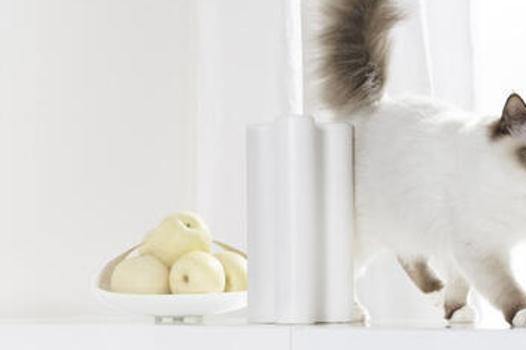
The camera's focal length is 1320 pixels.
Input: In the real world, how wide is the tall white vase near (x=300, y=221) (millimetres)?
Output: 119 mm
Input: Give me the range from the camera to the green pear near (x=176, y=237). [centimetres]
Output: 163.8 cm
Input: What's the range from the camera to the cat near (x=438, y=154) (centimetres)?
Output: 154.1 cm
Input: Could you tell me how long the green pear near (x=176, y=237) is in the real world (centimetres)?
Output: 8.7 cm
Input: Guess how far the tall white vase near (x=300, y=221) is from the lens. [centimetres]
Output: 149.3 cm
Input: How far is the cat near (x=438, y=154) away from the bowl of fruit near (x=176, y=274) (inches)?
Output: 14.0 in
